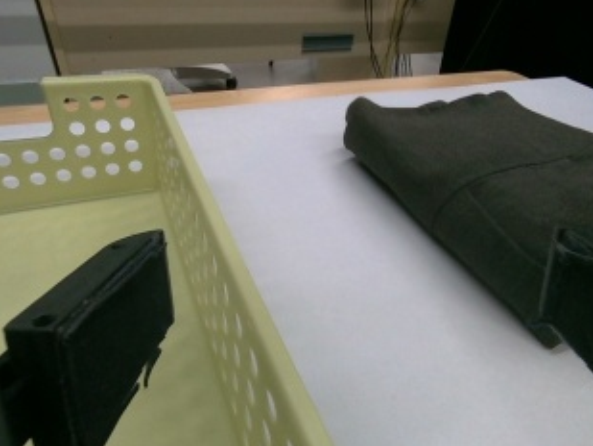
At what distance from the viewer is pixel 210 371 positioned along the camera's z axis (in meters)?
0.198

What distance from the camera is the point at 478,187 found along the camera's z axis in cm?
25.8

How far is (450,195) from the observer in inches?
10.53

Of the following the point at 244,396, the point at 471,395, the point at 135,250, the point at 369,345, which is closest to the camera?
the point at 135,250

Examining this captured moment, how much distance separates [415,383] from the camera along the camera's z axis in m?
0.200

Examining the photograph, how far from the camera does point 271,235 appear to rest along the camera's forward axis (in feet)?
0.930

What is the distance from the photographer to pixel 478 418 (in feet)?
0.615

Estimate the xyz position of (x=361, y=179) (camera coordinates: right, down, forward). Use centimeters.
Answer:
(5.5, -3.6, 34.7)

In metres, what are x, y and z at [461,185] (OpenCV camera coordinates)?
(0.107, -0.024, 0.265)

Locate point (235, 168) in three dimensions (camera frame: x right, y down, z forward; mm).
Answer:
(-51, -46, 350)

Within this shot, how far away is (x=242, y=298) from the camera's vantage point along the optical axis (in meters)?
0.131

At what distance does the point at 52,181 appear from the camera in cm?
28.3

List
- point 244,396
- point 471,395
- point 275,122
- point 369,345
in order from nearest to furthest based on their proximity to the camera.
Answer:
1. point 244,396
2. point 471,395
3. point 369,345
4. point 275,122

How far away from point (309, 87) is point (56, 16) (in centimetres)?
102.9

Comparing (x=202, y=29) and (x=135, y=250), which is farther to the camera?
(x=202, y=29)

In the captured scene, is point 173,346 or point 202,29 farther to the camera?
point 202,29

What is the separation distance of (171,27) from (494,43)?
1058 mm

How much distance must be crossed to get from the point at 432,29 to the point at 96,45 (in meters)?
1.248

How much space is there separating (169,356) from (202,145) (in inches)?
8.70

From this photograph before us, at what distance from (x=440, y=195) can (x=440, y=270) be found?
5.0 cm

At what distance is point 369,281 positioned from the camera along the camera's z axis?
25.3 centimetres

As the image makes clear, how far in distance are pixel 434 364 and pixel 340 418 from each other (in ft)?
0.191

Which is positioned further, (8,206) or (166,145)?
(8,206)
